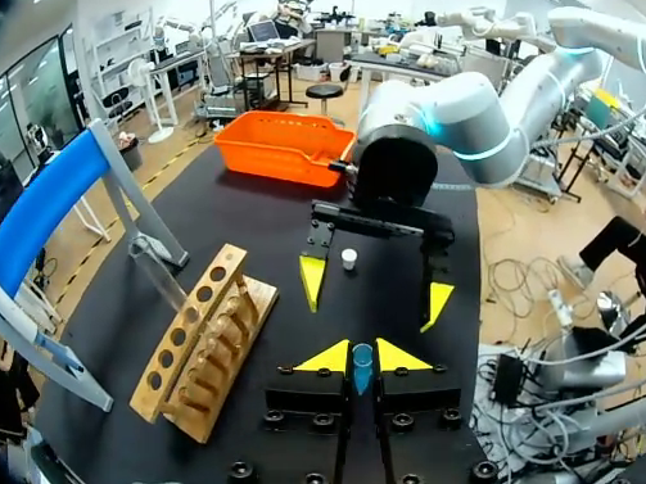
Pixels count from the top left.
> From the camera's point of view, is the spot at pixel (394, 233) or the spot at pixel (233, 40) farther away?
the spot at pixel (233, 40)
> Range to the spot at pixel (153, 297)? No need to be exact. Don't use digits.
thirty-nine centimetres
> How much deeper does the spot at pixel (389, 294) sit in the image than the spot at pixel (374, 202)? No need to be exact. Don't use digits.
thirteen centimetres
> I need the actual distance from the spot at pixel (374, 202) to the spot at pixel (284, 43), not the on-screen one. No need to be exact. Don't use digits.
two hundred thirty-one centimetres
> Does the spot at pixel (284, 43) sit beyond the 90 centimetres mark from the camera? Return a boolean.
true
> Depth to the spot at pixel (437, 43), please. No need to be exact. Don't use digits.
one hundred seventy-three centimetres
